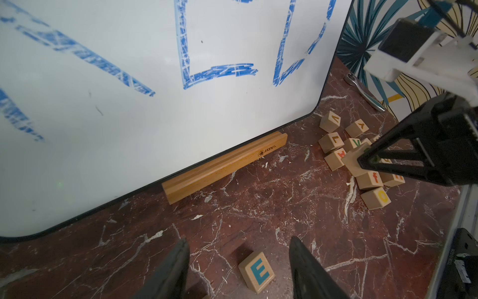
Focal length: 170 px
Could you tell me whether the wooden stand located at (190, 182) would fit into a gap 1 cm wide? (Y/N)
N
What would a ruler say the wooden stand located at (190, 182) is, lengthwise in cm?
18.8
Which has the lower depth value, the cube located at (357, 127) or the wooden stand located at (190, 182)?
wooden stand
